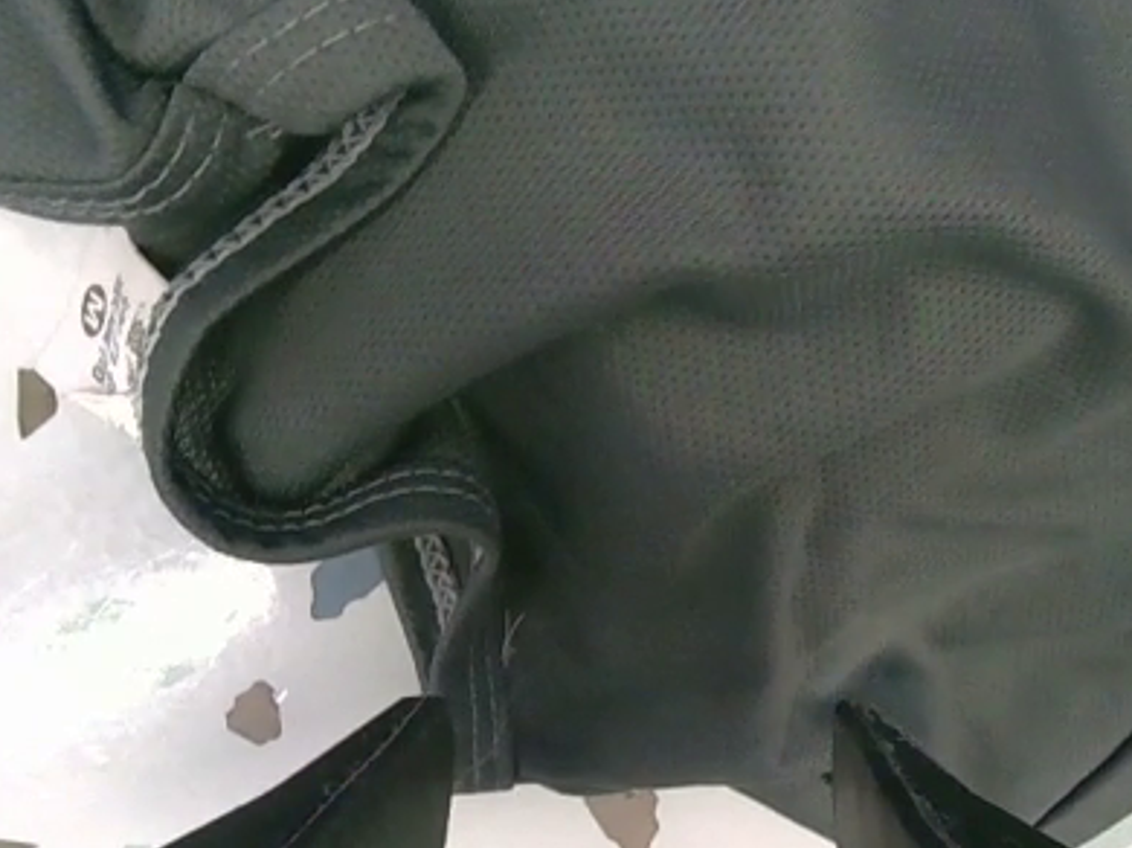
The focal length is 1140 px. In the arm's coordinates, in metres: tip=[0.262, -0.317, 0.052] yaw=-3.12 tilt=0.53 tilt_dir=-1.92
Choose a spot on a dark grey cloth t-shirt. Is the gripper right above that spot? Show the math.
Dark grey cloth t-shirt: pixel (988, 288)
Spot straight below the gripper: (613, 652)
Error right in the picture ≈ 0.042 m
Error up in the picture ≈ 0.056 m
Picture right, in the arm's axes = (cos(yaw), sin(yaw)) = (cos(-3.12), sin(-3.12)) = (-1.000, -0.022)
Picture up, in the arm's axes = (-sin(yaw), cos(yaw)) = (0.022, -1.000)
Move = error right × picture right + error up × picture up = 0.042 × (-1.000, -0.022) + 0.056 × (0.022, -1.000) = (-0.041, -0.057) m
Goal = tip + move = (0.262, -0.317) + (-0.041, -0.057) = (0.221, -0.374) m
Distance to move = √((-0.041)² + (-0.057)²) = 0.070 m
Lined up (within 0.02 m)? 0.070 ≥ 0.02, so no
